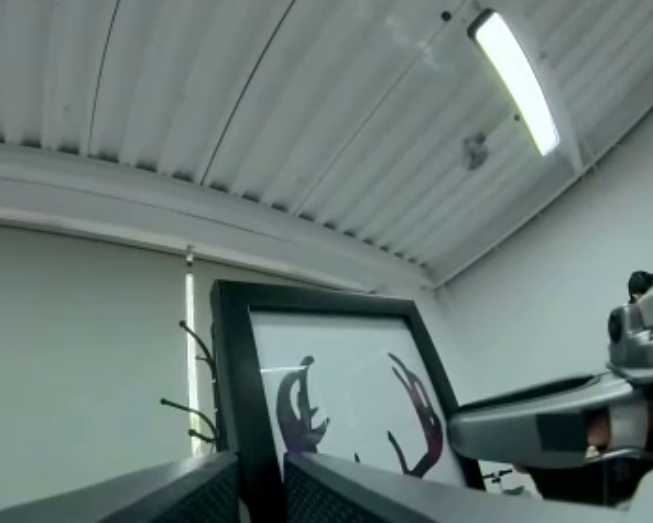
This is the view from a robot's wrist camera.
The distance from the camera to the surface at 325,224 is 2.30 m.
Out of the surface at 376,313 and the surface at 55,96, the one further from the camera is the surface at 55,96.
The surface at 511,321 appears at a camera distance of 2.60 m.
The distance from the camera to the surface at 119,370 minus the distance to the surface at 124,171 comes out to -0.43 m.
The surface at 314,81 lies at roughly 1.47 m from the camera.
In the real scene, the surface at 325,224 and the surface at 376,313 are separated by 2.15 m, point to point.
